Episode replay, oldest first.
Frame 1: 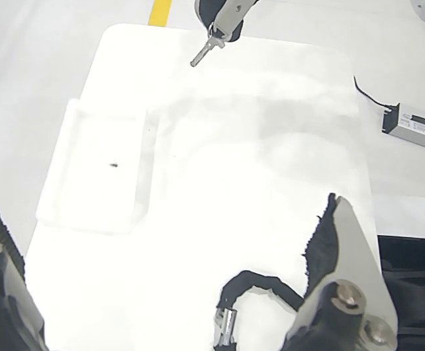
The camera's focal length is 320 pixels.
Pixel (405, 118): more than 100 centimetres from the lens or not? yep
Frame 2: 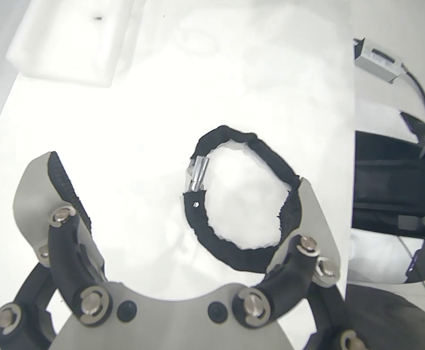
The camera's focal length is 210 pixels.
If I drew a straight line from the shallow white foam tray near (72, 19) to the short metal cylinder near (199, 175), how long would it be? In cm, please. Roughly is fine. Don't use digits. thirty-six centimetres
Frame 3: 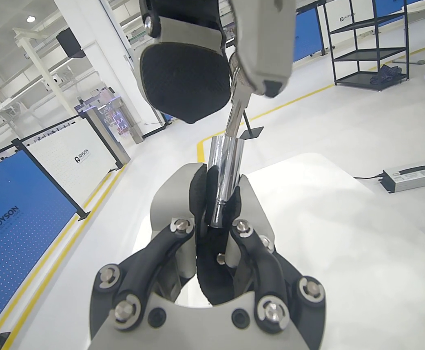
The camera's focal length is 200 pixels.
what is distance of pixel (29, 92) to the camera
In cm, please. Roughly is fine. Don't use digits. four hundred sixty-seven centimetres
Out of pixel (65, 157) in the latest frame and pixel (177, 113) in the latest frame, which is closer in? pixel (177, 113) in the latest frame
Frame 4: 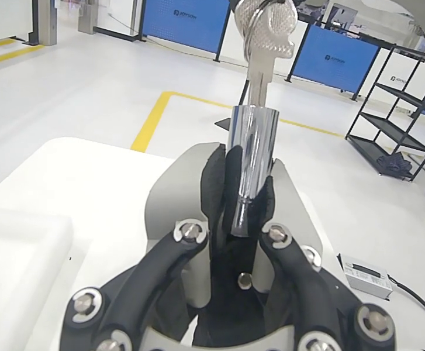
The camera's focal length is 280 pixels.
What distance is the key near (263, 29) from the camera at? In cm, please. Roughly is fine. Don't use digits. eleven centimetres
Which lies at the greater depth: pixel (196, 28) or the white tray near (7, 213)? pixel (196, 28)
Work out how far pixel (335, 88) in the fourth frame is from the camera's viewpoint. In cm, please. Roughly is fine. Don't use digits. five hundred thirty-six centimetres
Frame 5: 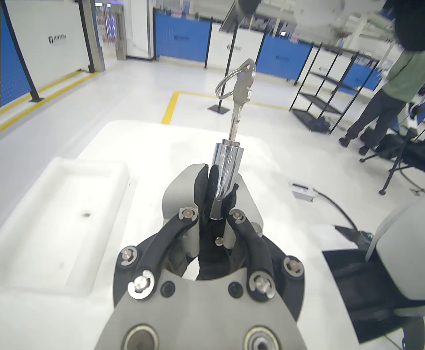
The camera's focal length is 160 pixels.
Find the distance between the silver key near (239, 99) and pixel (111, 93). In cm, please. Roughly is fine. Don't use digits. two hundred ninety-five centimetres
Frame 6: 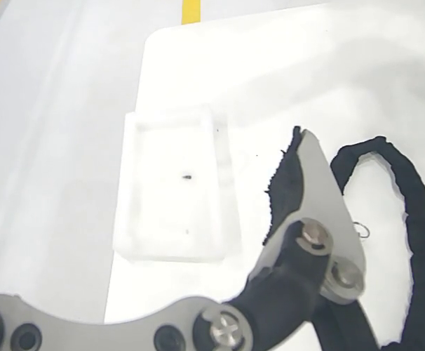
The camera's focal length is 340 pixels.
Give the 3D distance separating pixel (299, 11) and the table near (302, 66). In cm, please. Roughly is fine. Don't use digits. sixteen centimetres
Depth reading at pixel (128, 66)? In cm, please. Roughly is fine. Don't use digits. one hundred sixty-one centimetres
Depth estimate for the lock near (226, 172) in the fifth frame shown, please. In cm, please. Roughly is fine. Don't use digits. eleven centimetres
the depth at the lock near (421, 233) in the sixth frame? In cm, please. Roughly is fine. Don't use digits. fifty-three centimetres
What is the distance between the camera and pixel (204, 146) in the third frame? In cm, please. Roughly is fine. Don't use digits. two hundred ninety centimetres
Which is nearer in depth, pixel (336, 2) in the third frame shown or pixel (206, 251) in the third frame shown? pixel (206, 251) in the third frame shown
